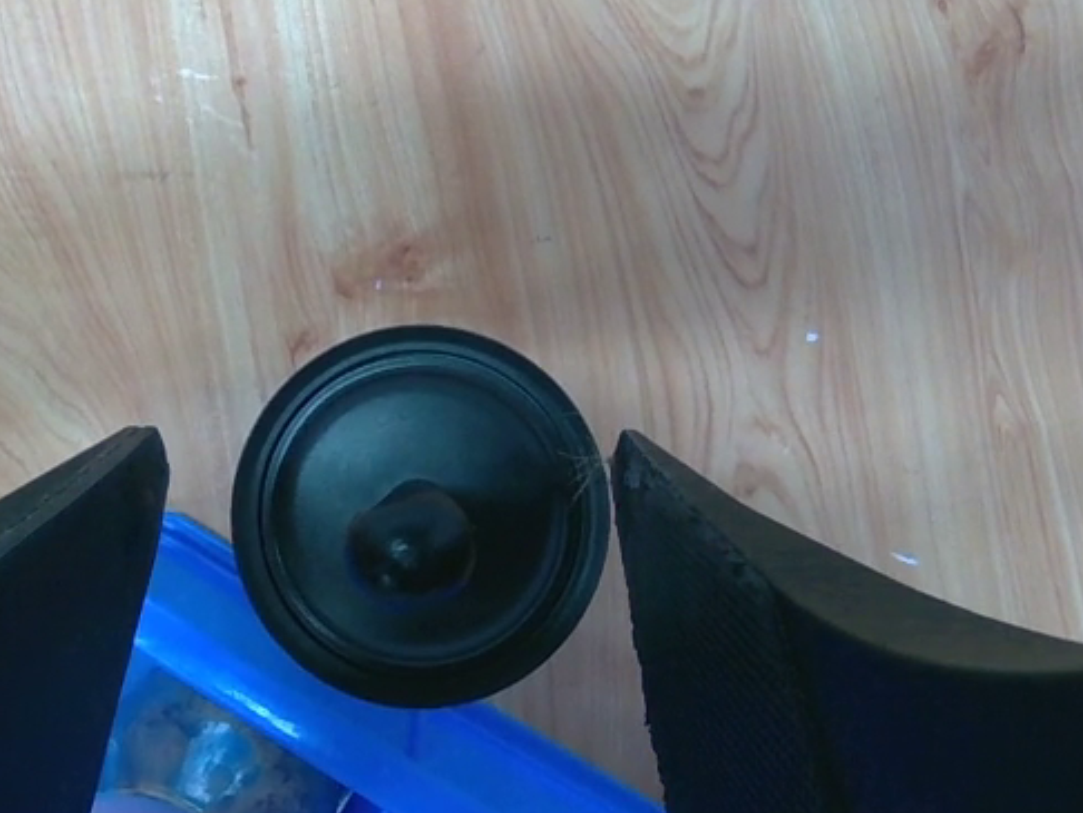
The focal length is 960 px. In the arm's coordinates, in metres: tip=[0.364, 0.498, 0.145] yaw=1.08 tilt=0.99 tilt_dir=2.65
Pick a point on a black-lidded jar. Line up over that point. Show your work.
Black-lidded jar: pixel (417, 511)
Where the gripper would land: (379, 449)
Offset right in the picture ≈ 0.006 m
Offset up in the picture ≈ -0.008 m
Picture right, in the arm's axes = (cos(yaw), sin(yaw)) = (cos(1.08), sin(1.08)) = (0.471, 0.882)
Picture up, in the arm's axes = (-sin(yaw), cos(yaw)) = (-0.882, 0.471)
Move = offset right × picture right + offset up × picture up = 0.006 × (0.471, 0.882) + (-0.008) × (-0.882, 0.471) = (0.010, 0.002) m
New position = tip + move = (0.364, 0.498) + (0.010, 0.002) = (0.374, 0.500) m
Distance to move = √(0.010² + 0.002²) = 0.010 m
Lined up before moving (within 0.02 m)? 0.010 < 0.02, so yes
